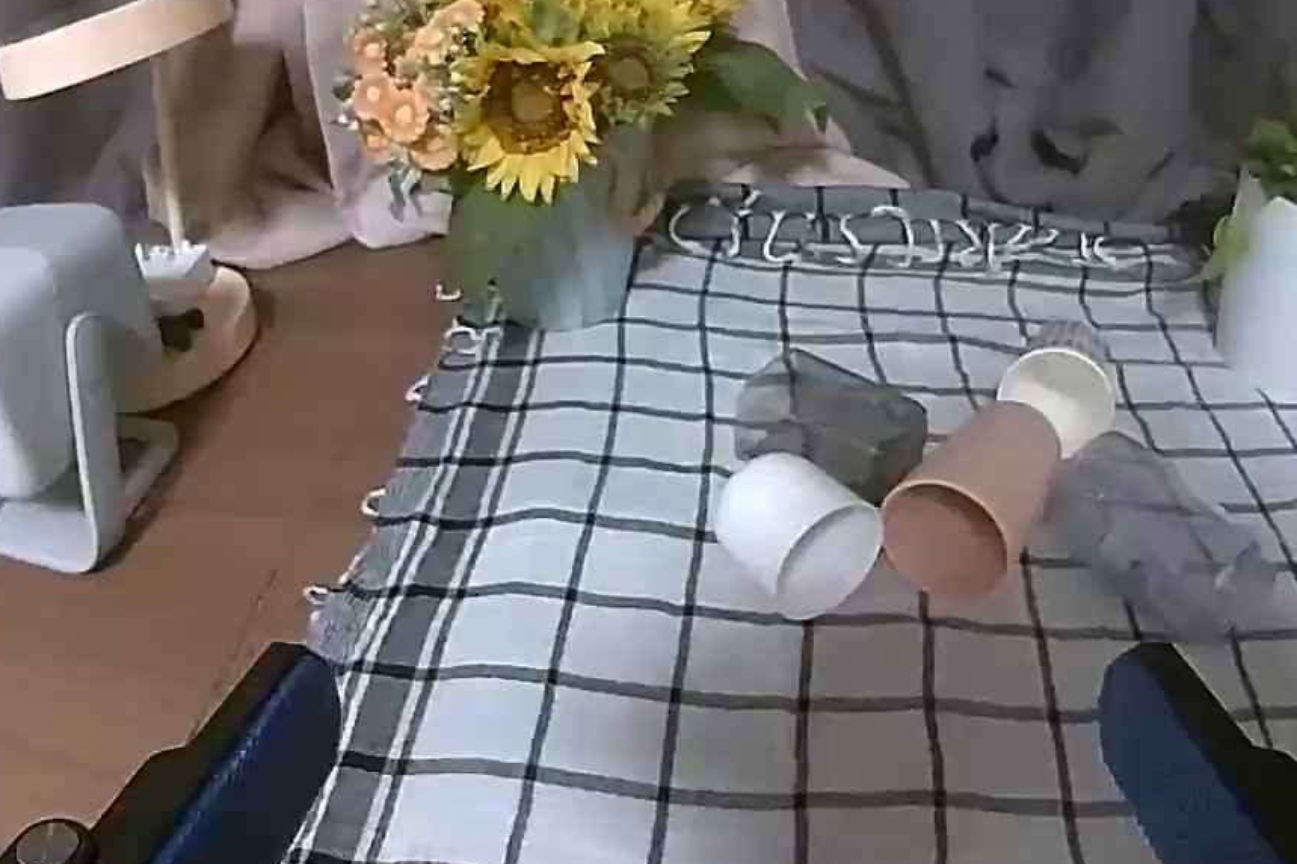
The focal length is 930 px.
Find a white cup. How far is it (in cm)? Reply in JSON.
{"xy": [796, 533], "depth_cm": 42.0}
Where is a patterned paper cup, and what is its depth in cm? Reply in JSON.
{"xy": [1057, 387], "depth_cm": 53.5}
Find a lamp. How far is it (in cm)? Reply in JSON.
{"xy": [117, 40], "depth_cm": 45.4}
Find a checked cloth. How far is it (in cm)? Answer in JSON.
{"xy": [730, 793], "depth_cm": 37.2}
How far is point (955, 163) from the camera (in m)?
0.738
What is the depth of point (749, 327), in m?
0.679
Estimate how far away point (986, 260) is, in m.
0.747
